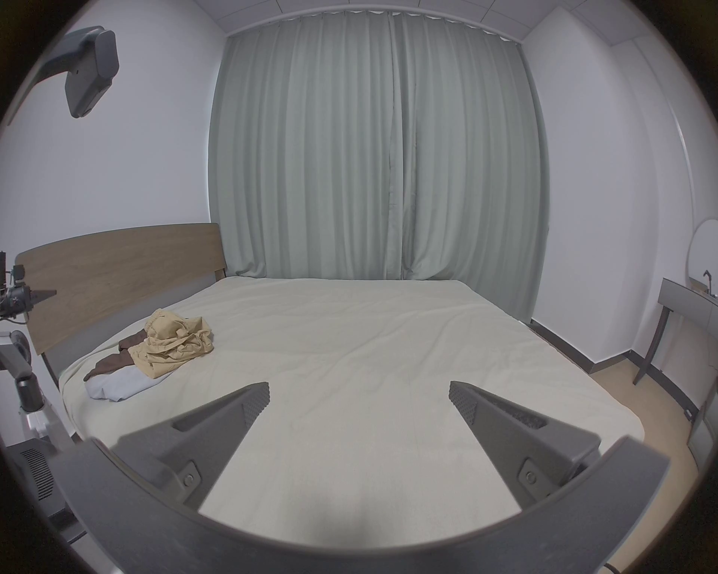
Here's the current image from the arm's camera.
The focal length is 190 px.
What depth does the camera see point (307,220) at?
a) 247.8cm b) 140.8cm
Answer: b)
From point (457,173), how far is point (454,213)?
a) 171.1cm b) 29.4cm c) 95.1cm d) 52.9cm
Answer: b)
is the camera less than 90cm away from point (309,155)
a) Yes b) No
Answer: b)
